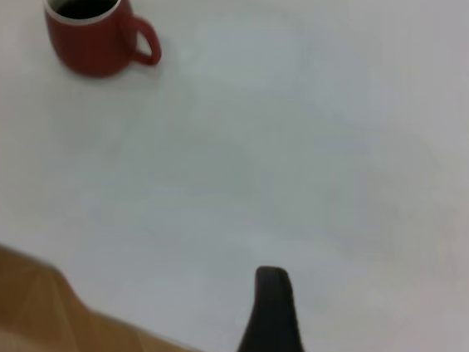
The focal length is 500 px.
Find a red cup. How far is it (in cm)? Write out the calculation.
Position in the image: (97, 46)
Opposite edges: (48, 31), (132, 12)
Size in the image = √((132 - 48)² + (31 - 12)²) = 86 px
Actual size ≈ 8.8 cm
Depth = focal length × actual size / size in the image = 500 × 8.8 / 86 = 51.2 cm
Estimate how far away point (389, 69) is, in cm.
59.5
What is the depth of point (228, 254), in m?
0.48
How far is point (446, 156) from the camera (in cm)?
54.3
